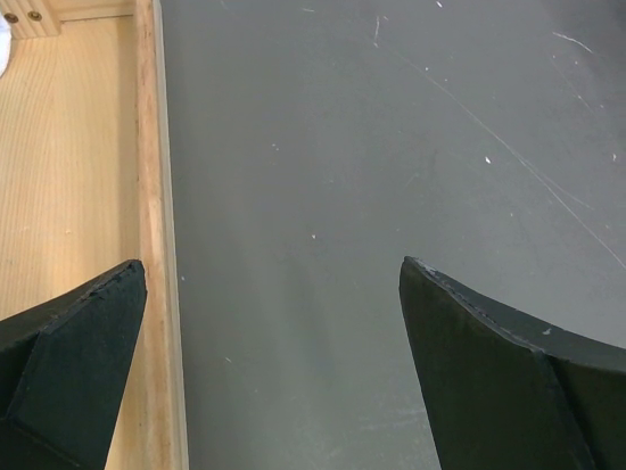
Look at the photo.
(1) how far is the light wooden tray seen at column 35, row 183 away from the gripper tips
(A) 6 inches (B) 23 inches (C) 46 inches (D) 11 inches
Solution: (D) 11 inches
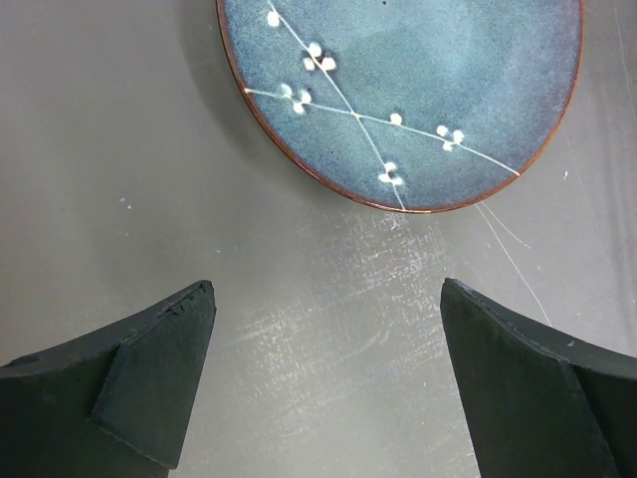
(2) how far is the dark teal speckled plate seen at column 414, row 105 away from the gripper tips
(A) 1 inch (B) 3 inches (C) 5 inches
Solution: (C) 5 inches
